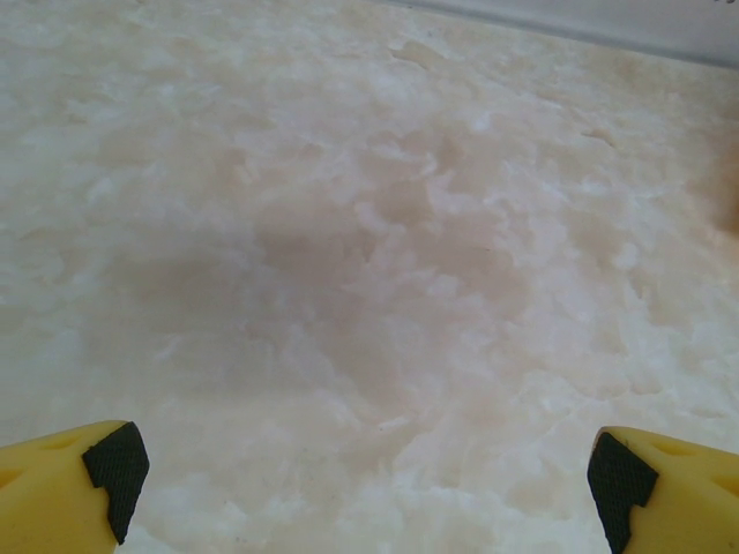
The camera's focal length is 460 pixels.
depth at point column 271, row 477: 21 cm.
distance point column 97, row 52 to point column 105, row 366: 22 cm.
proximity winner point column 97, row 52 vs point column 51, row 336: Point column 51, row 336.
